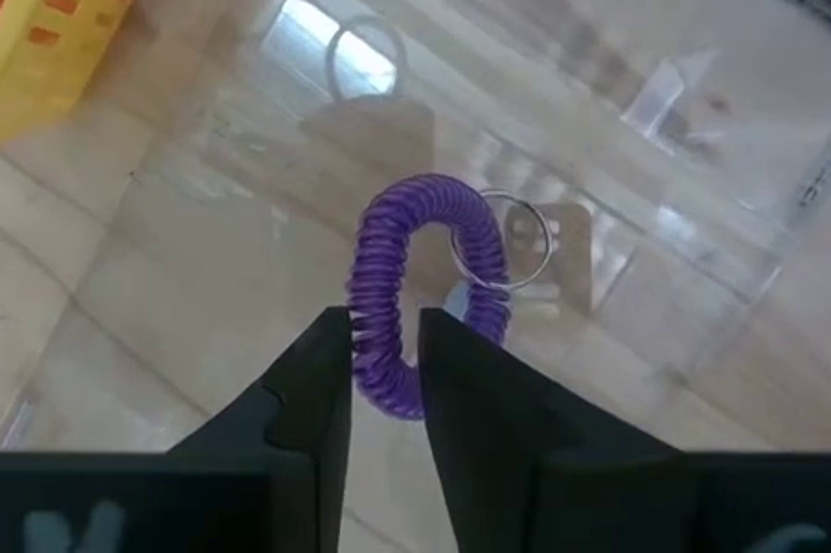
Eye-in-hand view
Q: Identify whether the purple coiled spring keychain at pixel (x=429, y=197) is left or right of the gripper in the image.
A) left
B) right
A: B
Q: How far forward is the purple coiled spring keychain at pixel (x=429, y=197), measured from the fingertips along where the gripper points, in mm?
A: 26 mm
